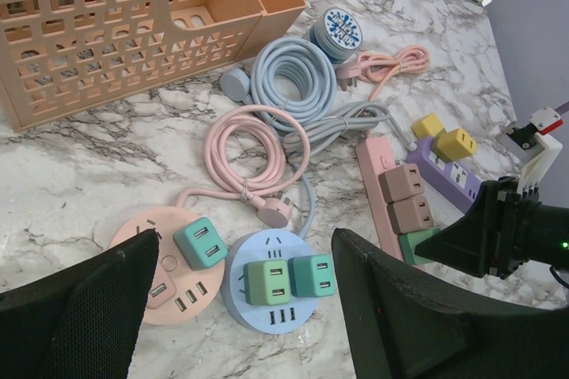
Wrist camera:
How far to the left or right of where the gripper is pointing is the plug @ (199, 242)? 4.4cm to the left
Report fingertip-to-pink round socket @ (196, 283) range. 19.2cm
Tell me the distance from the viewpoint to the plug @ (199, 242). 28.5cm
